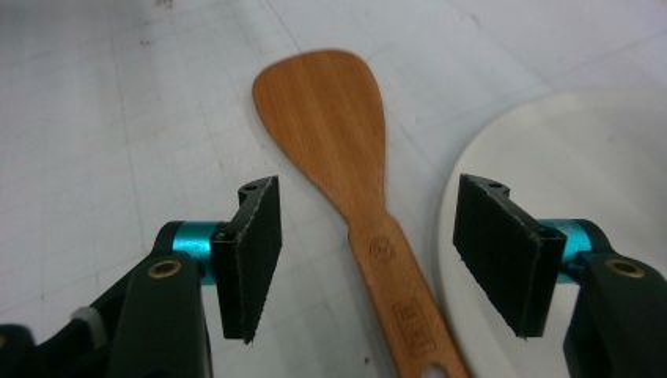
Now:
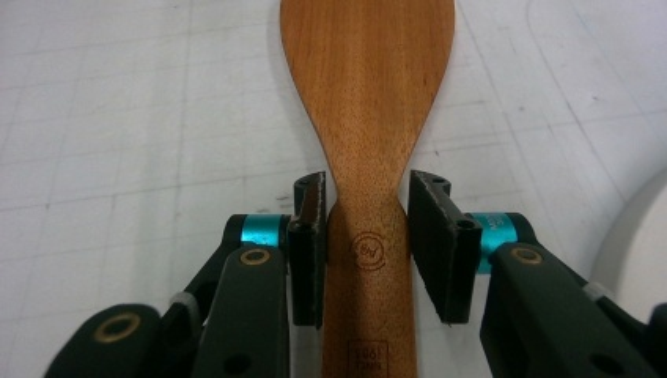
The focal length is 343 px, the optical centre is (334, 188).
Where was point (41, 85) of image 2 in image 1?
[13, 209]
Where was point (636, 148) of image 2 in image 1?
[446, 145]
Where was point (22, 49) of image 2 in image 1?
out of view
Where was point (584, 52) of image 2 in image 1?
[405, 91]
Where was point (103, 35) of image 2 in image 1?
[57, 159]
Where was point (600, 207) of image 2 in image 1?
[431, 186]
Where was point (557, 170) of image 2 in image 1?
[402, 171]
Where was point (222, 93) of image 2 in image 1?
[164, 179]
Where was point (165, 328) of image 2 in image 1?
on the gripper
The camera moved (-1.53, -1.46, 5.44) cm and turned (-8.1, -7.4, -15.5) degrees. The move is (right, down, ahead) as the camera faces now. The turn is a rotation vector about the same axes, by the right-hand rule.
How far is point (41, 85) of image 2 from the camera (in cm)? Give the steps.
Match in image 1: (13, 209)
Lens distortion: small
Corrected for the turn = (13, 209) rotated by (8.1, 7.4, 15.5) degrees = (94, 87)
Parallax in x = 94 - 41 = 53 px
Pixels from centre = 94 - 334 = -240 px
Depth = (focal length · move right - pixels from centre · move ahead) / parallax = (343 · (-1.53) - (-240) · 5.44) / 53 = (-524.79 - (-1305.6)) / 53 = 780.81 / 53 = 14.7 cm
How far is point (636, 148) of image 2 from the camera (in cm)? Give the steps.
Match in image 1: (446, 145)
Lens distortion: small
Corrected for the turn = (446, 145) rotated by (8.1, 7.4, 15.5) degrees = (515, 132)
Parallax in x = 515 - 636 = -121 px
Pixels from centre = 515 - 334 = 181 px
Depth = (focal length · move right - pixels from centre · move ahead) / parallax = (343 · (-1.53) - 181 · 5.44) / (-121) = (-524.79 - 984.64) / (-121) = -1509.43 / (-121) = 12.5 cm
